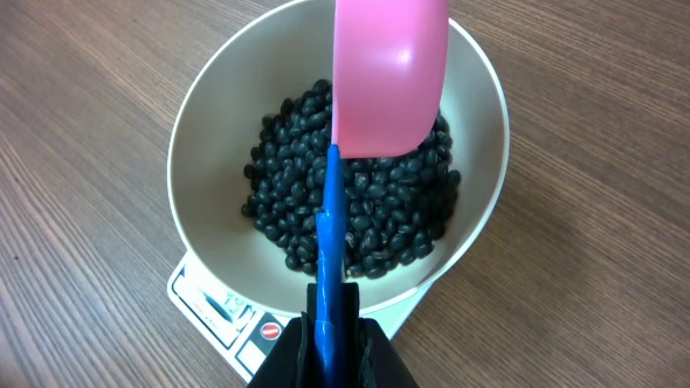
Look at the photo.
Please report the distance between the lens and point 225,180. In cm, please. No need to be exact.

I'd say 23 cm.

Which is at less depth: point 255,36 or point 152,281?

Point 255,36, by the look of it.

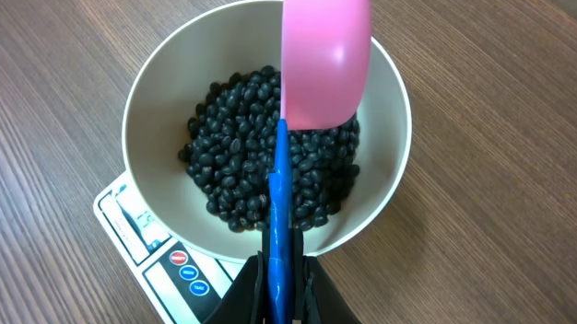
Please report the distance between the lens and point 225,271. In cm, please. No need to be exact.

I'd say 23 cm.

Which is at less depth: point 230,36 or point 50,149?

Point 230,36, by the look of it.

